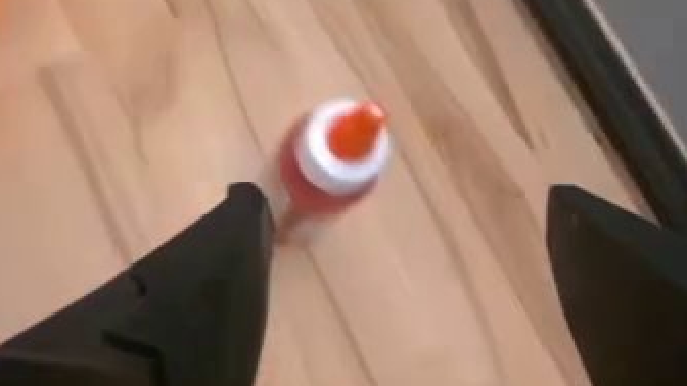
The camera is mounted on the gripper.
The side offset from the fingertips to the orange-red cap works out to 8 millimeters to the left.
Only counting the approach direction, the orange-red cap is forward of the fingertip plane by 87 millimeters.
